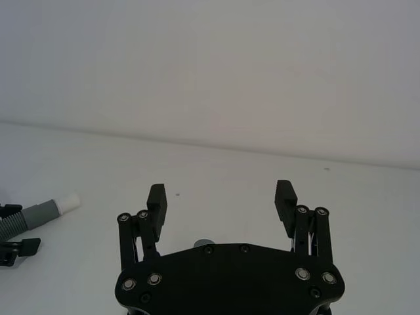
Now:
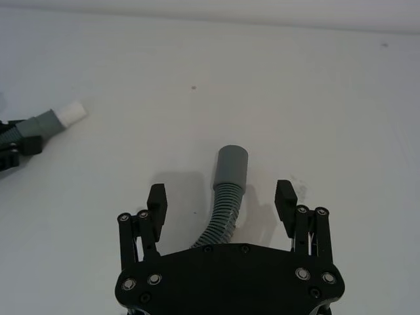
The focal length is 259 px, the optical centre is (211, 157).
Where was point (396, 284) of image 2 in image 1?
out of view
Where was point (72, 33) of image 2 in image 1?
[78, 142]
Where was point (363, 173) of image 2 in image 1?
hidden
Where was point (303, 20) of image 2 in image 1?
[260, 143]
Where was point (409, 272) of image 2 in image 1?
out of view
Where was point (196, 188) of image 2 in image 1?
hidden
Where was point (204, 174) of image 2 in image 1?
hidden
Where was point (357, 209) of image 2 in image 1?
hidden
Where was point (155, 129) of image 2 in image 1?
hidden
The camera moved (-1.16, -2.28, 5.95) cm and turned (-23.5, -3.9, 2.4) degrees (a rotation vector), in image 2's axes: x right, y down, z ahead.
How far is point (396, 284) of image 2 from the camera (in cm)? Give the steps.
Match in image 1: out of view, so can't triangulate
Depth ≈ 18.3 cm
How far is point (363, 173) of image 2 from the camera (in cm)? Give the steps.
Match in image 1: hidden, so can't triangulate
Depth ≈ 23.1 cm
